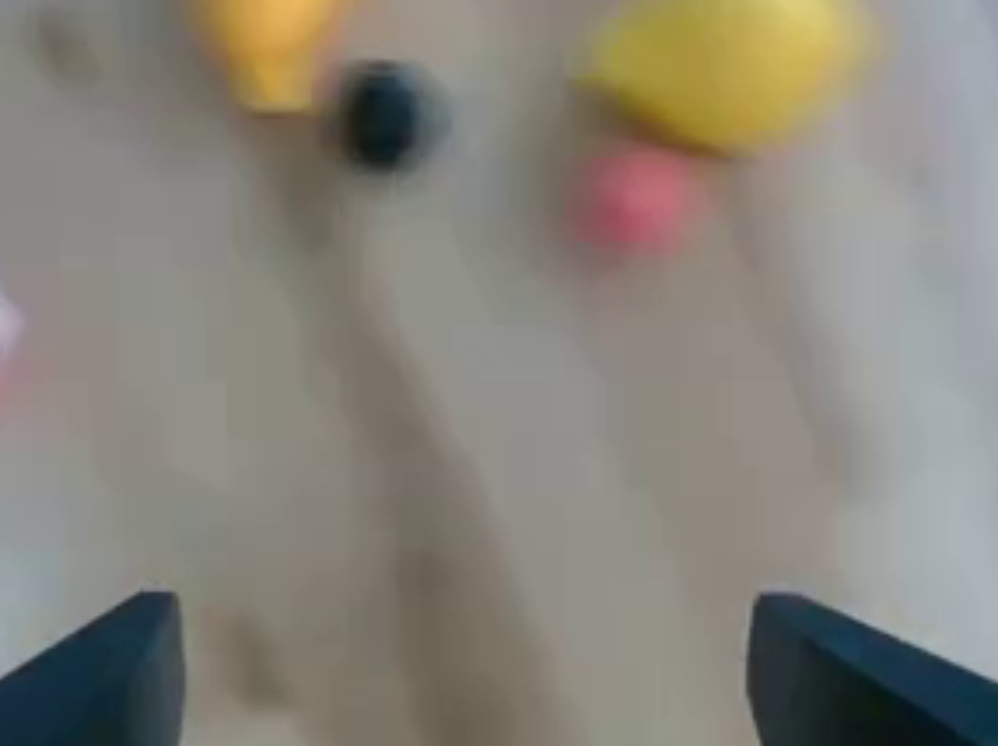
Picture this frame reflected across its horizontal center line. On which side of the pink berry at (642, 183), right or left, does the dark berry at (383, 89) land?
Left.
Suppose the picture is reflected across a vertical line. Would the dark berry at (383, 89) then sit to the left or right of the pink berry at (642, 183)?
Right.
